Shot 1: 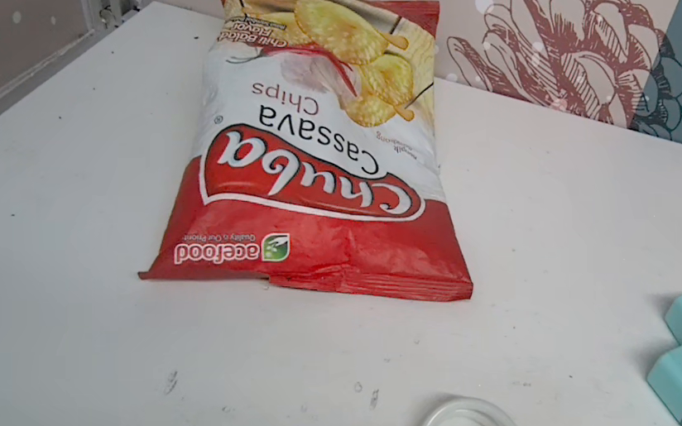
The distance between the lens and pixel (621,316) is 347 mm.
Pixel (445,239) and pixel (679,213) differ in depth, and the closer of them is pixel (445,239).
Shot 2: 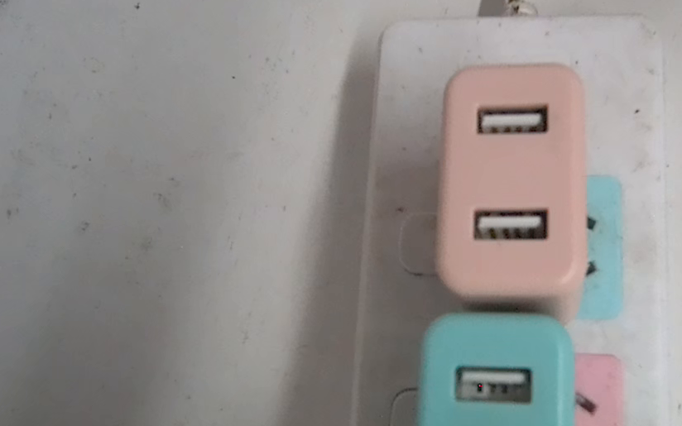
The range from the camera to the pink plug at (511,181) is 92 mm.
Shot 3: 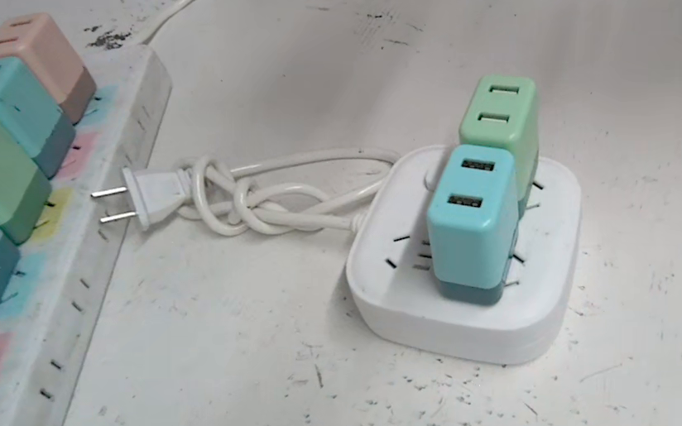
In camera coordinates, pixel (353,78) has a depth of 397 mm.
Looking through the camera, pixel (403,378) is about 240 mm away.
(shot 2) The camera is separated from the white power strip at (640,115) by 131 mm.
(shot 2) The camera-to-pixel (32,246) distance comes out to 222 mm.
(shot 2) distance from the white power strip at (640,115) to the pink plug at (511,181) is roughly 63 mm
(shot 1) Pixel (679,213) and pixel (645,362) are 186 mm apart.
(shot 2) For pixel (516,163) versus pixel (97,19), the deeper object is pixel (97,19).
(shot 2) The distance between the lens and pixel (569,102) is 93 mm.
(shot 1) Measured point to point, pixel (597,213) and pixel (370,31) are 228 mm apart.
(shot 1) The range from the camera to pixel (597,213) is 432 mm.
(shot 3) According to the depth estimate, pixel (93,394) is 285 mm from the camera.
